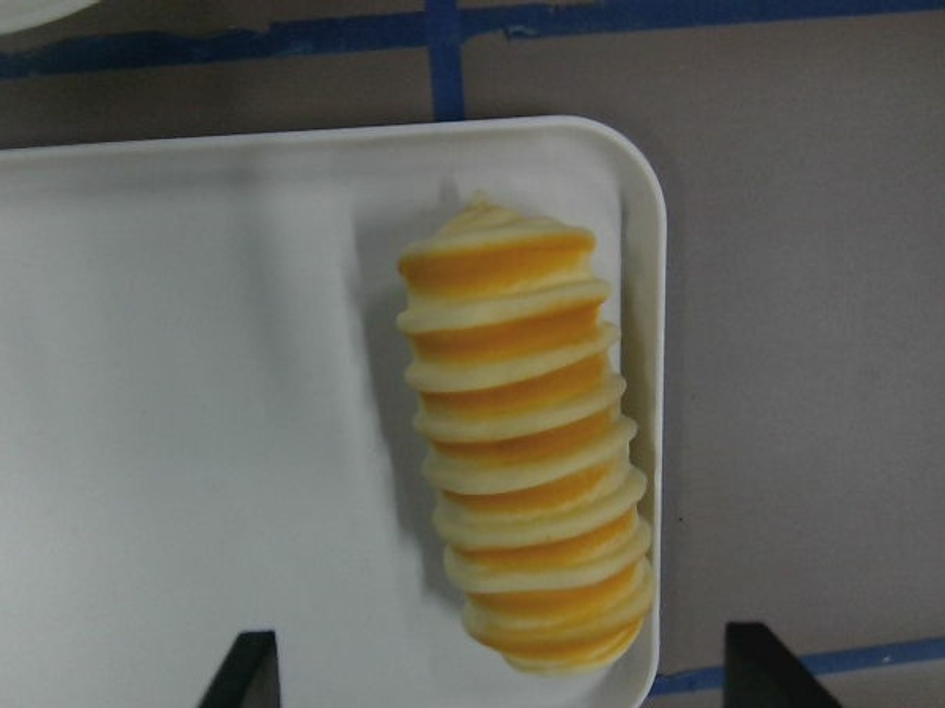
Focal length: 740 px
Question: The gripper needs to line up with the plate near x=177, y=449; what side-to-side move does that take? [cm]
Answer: Left by 10.0 cm.

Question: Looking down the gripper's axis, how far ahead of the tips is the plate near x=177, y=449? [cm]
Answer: 8.7 cm.

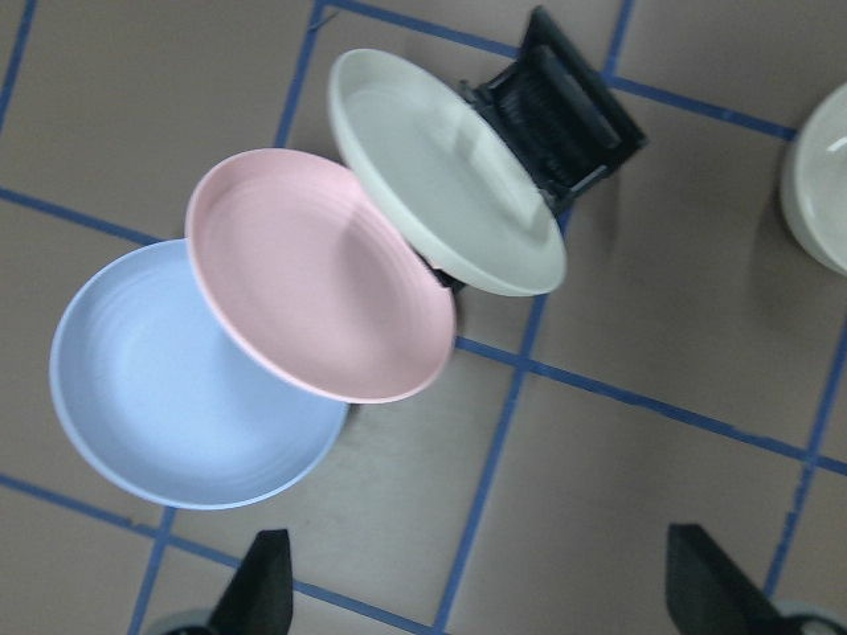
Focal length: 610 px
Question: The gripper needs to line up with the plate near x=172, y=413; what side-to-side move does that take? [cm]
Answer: Left by 20.8 cm.

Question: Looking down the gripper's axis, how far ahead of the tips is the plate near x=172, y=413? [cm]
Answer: 30.1 cm.

